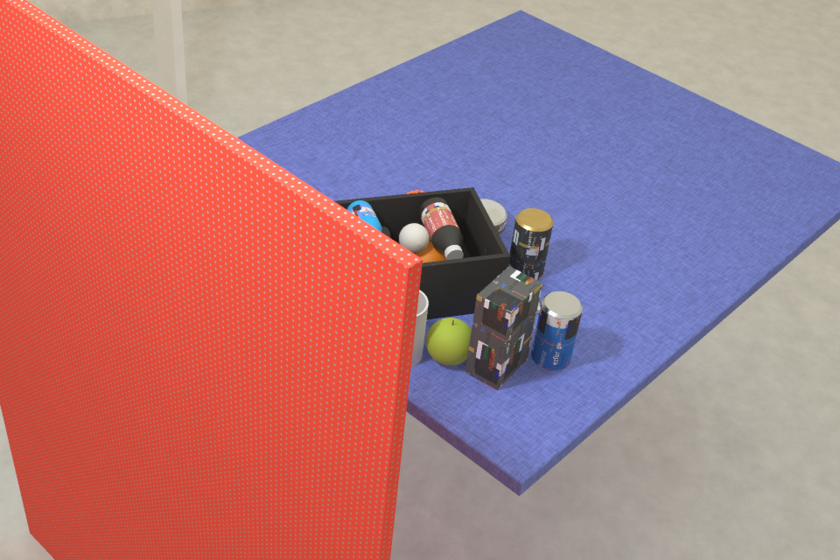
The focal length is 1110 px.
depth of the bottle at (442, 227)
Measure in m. approximately 1.89 m
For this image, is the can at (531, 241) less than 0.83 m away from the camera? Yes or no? no
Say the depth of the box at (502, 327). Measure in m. approximately 1.70 m
